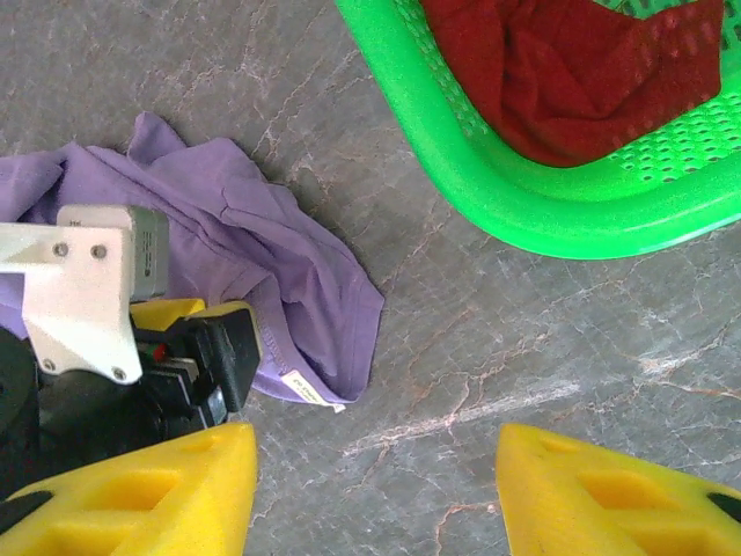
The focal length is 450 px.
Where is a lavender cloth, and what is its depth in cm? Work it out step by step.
Pixel: (246, 243)
Edges: (65, 147), (372, 349)
Size in the image = √((372 - 65)² + (349 - 147)²) = 367 px
Physical size ≈ 26.0 cm
Distance from the camera = focal length · physical size / size in the image = 450 · 26.0 / 367 = 31.9 cm
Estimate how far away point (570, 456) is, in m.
0.074
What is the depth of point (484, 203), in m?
0.165
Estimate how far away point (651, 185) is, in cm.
16.0
